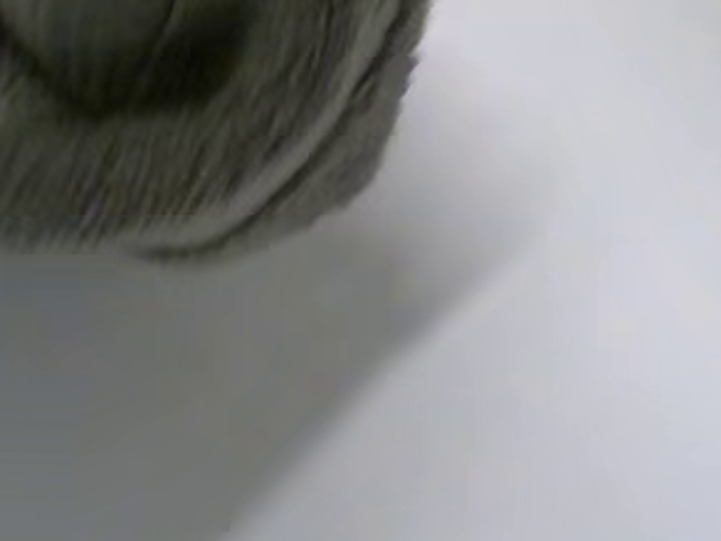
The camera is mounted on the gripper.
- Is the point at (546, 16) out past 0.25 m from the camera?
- yes
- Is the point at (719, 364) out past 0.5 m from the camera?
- no
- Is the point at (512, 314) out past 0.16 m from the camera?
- yes
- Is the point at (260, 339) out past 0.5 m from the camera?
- no
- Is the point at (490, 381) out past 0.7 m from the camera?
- no
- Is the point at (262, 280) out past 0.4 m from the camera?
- no
